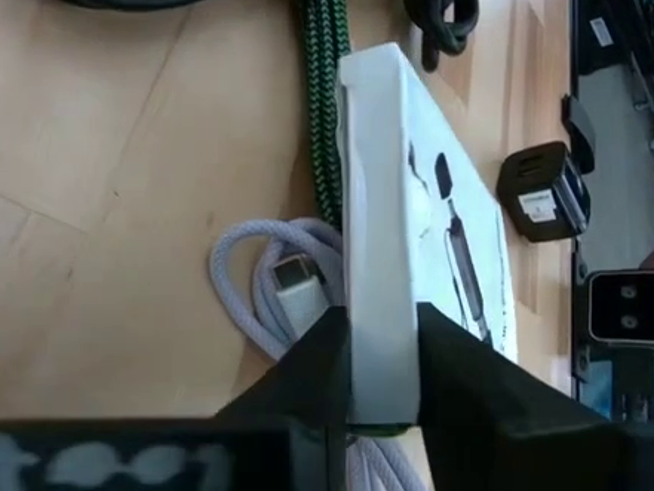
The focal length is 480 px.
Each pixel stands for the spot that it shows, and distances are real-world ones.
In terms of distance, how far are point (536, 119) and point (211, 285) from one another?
0.248m

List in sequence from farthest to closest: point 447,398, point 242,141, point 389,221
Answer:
point 242,141 → point 389,221 → point 447,398

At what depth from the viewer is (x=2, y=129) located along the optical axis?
8.3 cm

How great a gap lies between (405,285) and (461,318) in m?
0.044

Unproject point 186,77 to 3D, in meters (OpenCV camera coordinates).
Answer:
(-0.032, -0.039, 0.111)

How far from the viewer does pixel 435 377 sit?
0.265 ft

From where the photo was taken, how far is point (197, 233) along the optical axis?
0.358 ft

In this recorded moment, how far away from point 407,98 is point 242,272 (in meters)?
0.055

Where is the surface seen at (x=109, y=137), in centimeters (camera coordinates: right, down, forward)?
(-4.3, -2.2, 9.7)

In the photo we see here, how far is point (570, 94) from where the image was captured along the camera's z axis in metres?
0.343

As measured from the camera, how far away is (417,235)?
3.95 inches

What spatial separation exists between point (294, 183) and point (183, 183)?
0.034 metres

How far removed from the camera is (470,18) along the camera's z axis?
0.577 ft

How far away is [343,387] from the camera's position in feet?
0.225

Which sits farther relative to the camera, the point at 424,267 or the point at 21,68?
the point at 424,267

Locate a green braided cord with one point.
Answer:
(325,109)

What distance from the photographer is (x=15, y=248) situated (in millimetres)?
83

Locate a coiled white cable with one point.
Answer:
(270, 287)

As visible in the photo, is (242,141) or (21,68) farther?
(242,141)
